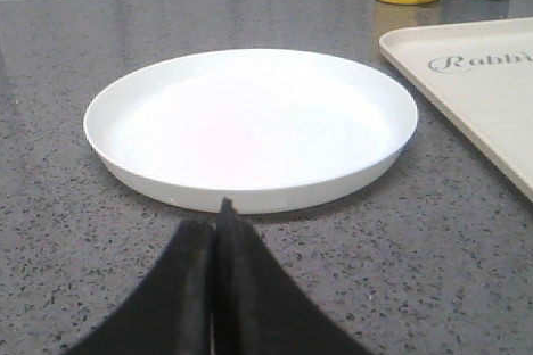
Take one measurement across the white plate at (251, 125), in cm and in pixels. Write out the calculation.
True span: about 17.1 cm
Opposite edges: (84, 131), (415, 131)
Apparent span = 415 - 84 = 331 px
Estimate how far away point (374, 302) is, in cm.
20.5
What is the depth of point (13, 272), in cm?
22.9
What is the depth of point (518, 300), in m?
0.202
